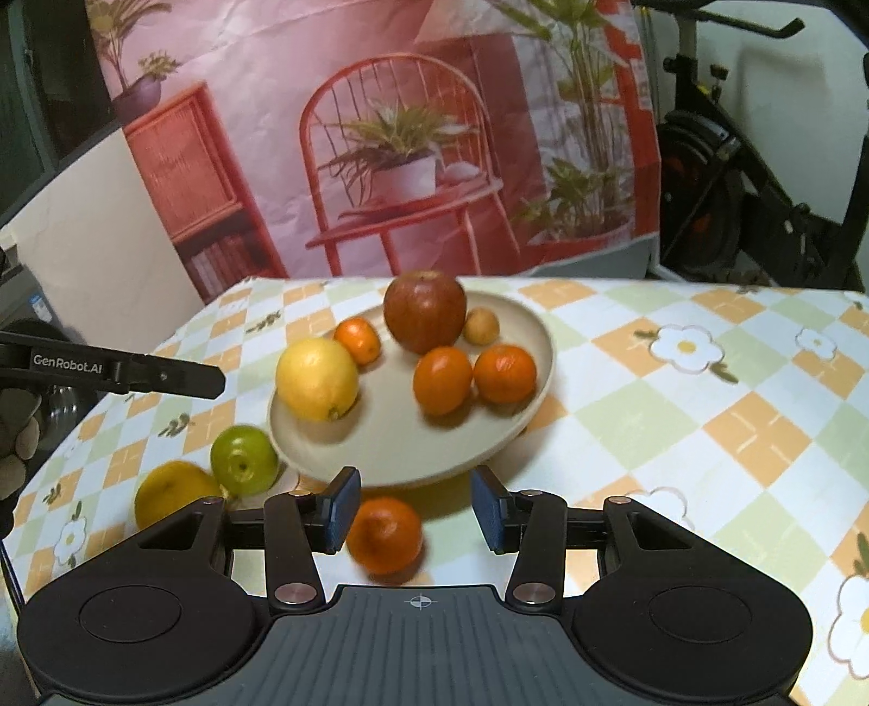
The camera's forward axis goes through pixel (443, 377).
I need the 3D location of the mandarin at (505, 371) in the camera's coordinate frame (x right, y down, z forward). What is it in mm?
(50, -5, 226)
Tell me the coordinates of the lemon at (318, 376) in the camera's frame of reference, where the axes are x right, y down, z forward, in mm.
(-60, -2, 247)
